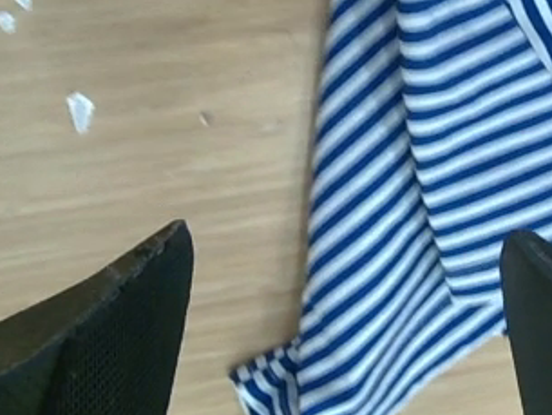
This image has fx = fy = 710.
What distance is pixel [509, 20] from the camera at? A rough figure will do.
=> 26 cm.
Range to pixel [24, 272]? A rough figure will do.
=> 31 cm.
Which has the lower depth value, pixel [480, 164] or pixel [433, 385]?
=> Pixel [480, 164].
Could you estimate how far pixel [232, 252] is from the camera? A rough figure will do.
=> 31 cm.
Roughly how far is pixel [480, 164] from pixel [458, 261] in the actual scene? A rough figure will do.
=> 4 cm.
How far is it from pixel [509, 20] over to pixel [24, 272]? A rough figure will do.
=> 22 cm.
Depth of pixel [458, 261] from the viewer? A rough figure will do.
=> 27 cm.
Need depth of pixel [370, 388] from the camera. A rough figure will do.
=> 29 cm.
